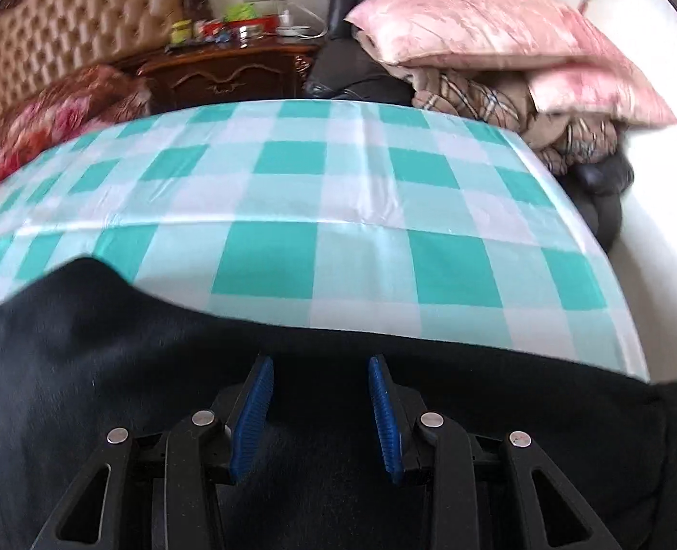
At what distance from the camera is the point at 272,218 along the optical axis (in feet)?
0.614

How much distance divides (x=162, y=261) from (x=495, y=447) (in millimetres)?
194

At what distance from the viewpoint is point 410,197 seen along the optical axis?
0.207 m

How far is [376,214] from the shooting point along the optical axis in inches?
7.60

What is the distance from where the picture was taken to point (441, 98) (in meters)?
0.404

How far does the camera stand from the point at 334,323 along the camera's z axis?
145 mm

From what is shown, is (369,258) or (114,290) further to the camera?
(369,258)

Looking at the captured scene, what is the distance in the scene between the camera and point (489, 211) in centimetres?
20.5

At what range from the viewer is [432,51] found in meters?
0.349

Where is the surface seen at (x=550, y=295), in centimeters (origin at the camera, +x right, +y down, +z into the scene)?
(14.1, 1.2, 16.2)

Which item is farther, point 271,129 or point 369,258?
point 271,129

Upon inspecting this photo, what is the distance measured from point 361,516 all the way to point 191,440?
6.5 cm

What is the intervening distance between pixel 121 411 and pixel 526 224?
0.920 ft

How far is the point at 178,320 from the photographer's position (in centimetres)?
11.7

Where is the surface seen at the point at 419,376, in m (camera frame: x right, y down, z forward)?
(0.033, 0.040, 0.112)

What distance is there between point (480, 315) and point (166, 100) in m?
1.002

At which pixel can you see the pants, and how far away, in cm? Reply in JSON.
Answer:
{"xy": [87, 356], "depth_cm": 9.9}

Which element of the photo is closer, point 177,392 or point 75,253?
point 177,392

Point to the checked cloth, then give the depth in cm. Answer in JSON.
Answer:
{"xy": [328, 211], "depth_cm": 19.3}
